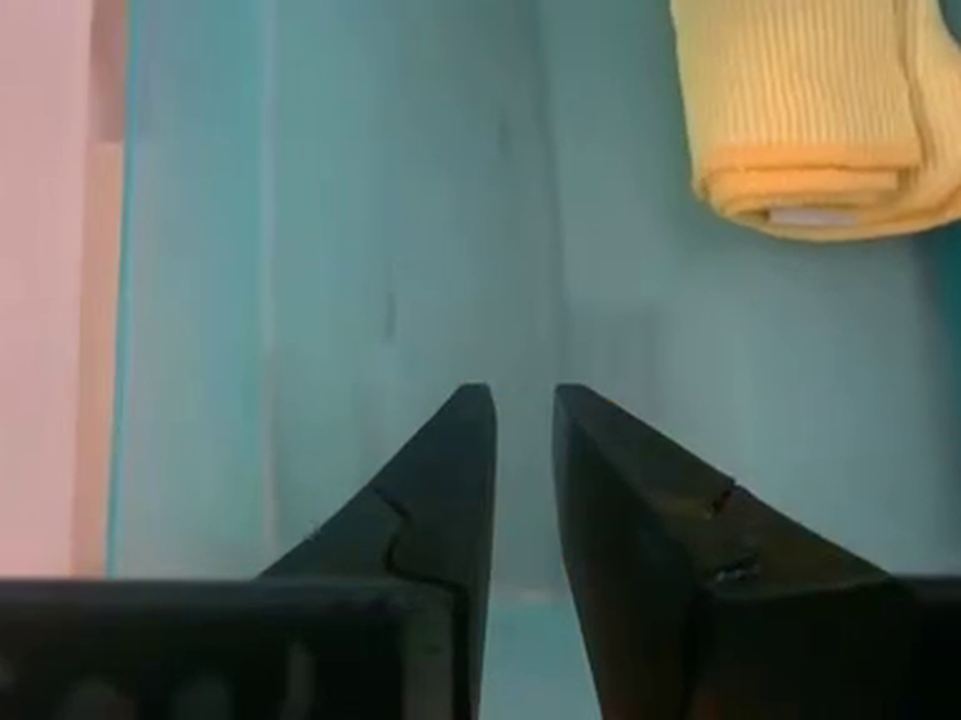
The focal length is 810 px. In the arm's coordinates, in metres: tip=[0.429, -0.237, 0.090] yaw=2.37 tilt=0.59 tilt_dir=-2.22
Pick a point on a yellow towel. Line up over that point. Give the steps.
Yellow towel: pixel (837, 46)
Spot straight below the gripper: (511, 433)
Error right in the picture ≈ 0.075 m
Error up in the picture ≈ 0.084 m
Picture right, in the arm's axes = (cos(yaw), sin(yaw)) = (cos(2.37), sin(2.37)) = (-0.717, 0.697)
Picture up, in the arm's axes = (-sin(yaw), cos(yaw)) = (-0.697, -0.717)
Move = error right × picture right + error up × picture up = 0.075 × (-0.717, 0.697) + 0.084 × (-0.697, -0.717) = (-0.112, -0.008) m
Goal = tip + move = (0.429, -0.237) + (-0.112, -0.008) = (0.317, -0.245) m
Length of the move = √((-0.112)² + (-0.008)²) = 0.112 m
Lined up before the move (within 0.02 m)? 0.112 ≥ 0.02, so no
